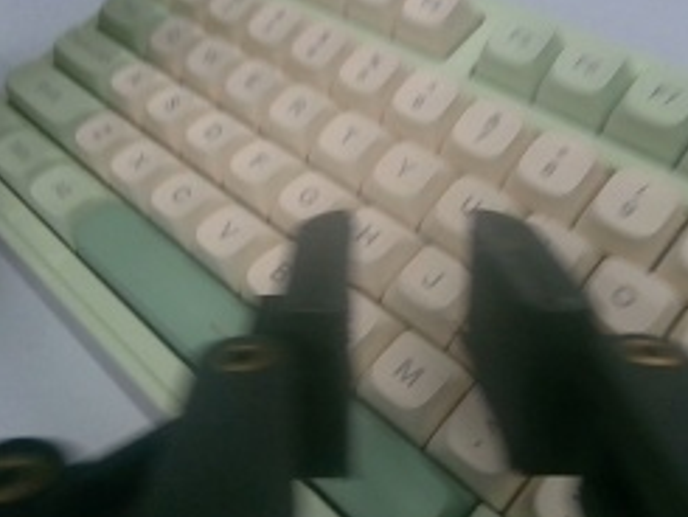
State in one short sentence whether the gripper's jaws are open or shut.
The gripper's jaws are open.
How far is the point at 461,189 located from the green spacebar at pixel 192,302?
6.6 cm
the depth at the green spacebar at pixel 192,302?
14.0 cm
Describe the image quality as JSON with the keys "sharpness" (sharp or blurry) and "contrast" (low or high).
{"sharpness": "blurry", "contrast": "low"}
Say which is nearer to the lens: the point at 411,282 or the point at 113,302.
the point at 411,282
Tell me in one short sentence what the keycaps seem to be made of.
The keycaps seem to be made of plastic.
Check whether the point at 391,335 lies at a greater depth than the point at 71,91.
no
